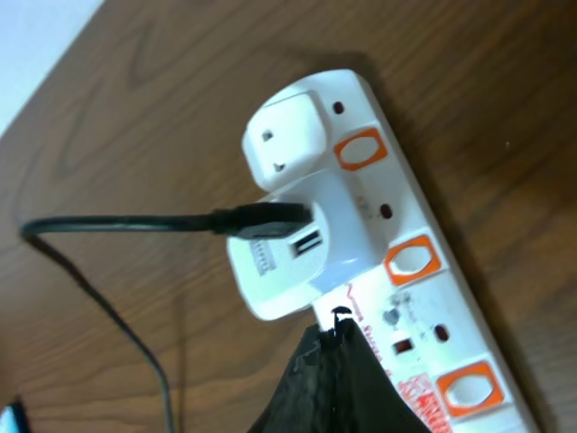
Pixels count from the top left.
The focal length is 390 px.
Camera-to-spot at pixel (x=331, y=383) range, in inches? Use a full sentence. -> The distance from the camera to the spot at pixel (x=331, y=383) comes out to 2.7 inches.
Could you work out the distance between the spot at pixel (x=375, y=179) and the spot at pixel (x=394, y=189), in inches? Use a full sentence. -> The Euclidean distance from the spot at pixel (x=375, y=179) to the spot at pixel (x=394, y=189) measures 0.4 inches.
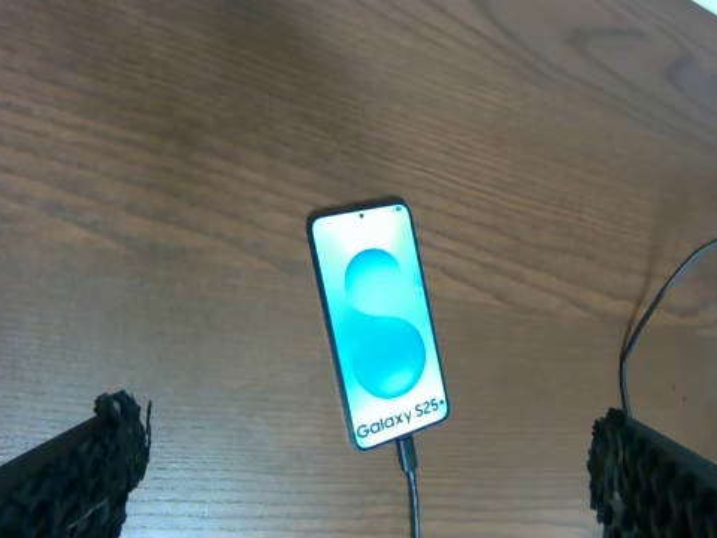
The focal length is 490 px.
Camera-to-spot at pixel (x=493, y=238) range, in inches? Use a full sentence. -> The distance from the camera to the spot at pixel (x=493, y=238) comes out to 14.9 inches.
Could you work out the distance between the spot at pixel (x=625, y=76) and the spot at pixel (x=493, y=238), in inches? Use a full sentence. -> The Euclidean distance from the spot at pixel (x=625, y=76) to the spot at pixel (x=493, y=238) measures 9.1 inches.
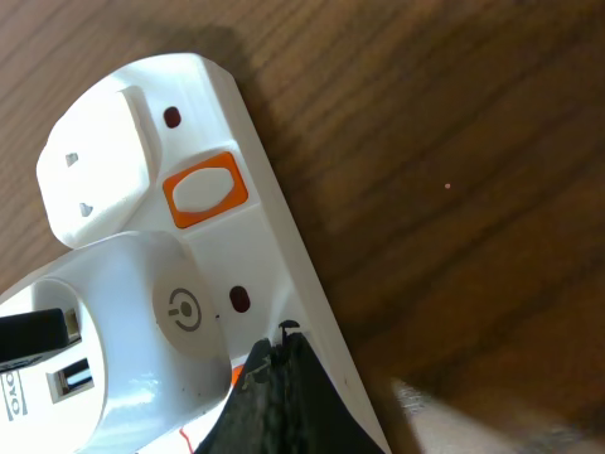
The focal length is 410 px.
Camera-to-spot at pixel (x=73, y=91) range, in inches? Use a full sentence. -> The distance from the camera to the spot at pixel (x=73, y=91) comes out to 6.6 inches.
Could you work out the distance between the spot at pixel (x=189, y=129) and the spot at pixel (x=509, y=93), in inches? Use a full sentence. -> The Euclidean distance from the spot at pixel (x=189, y=129) to the spot at pixel (x=509, y=93) measures 3.2 inches.
